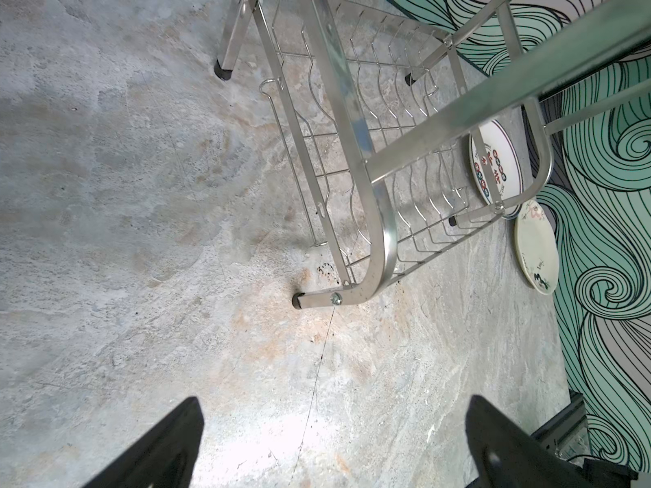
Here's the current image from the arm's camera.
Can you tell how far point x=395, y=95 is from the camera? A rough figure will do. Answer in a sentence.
The z-distance from the camera to point x=395, y=95 is 43 centimeters.
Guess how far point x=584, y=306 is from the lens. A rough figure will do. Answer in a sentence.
Seen from the camera, point x=584, y=306 lies at a depth of 64 centimeters.
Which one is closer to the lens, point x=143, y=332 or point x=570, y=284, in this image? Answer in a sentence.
Comparing point x=143, y=332 with point x=570, y=284, the nearer to the camera is point x=143, y=332.
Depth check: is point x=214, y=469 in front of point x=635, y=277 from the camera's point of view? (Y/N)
Y.
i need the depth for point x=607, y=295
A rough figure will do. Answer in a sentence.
The z-distance from the camera to point x=607, y=295 is 61 centimeters.
